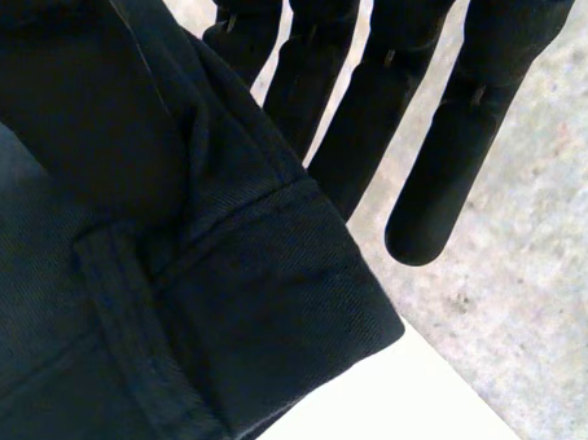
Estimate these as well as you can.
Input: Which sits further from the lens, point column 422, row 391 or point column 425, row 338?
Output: It would be point column 425, row 338.
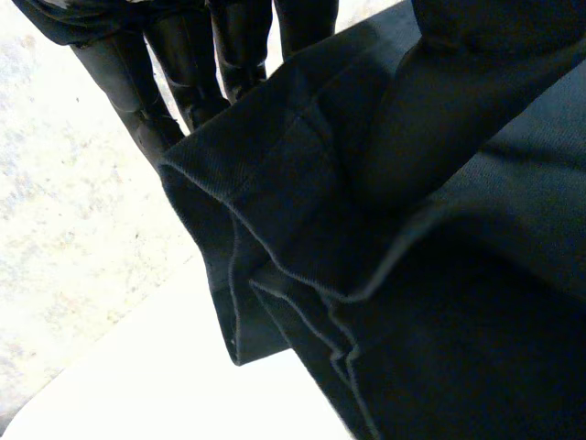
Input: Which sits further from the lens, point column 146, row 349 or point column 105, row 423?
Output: It would be point column 146, row 349.
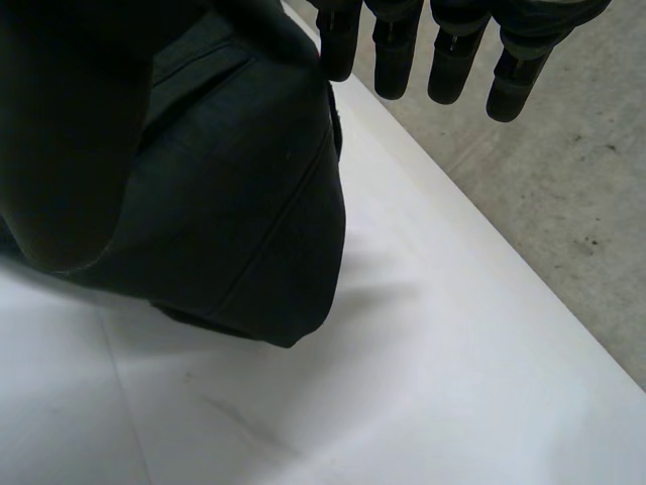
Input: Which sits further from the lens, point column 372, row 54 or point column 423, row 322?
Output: It would be point column 372, row 54.
